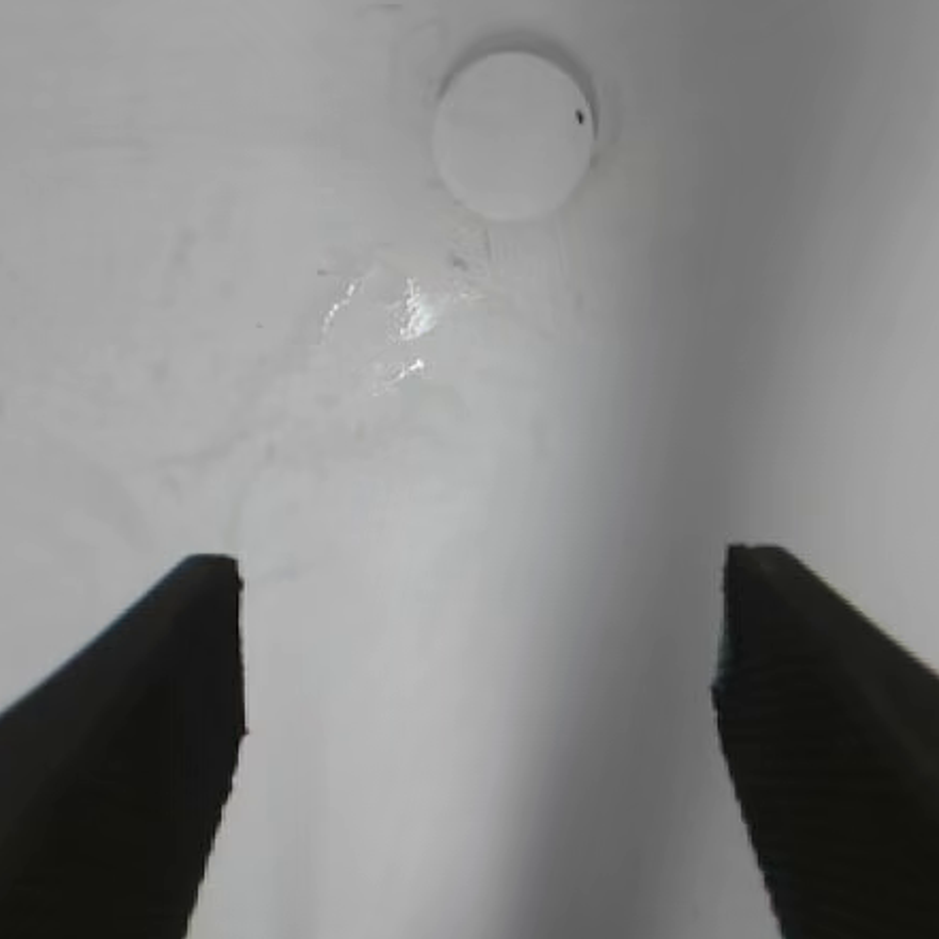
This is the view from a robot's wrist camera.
Where does the cap at (518, 133) sit relative to the end effector, in its frame, along all three axes?
Answer: 1.2 centimetres right, 2.9 centimetres up, 15.7 centimetres forward.
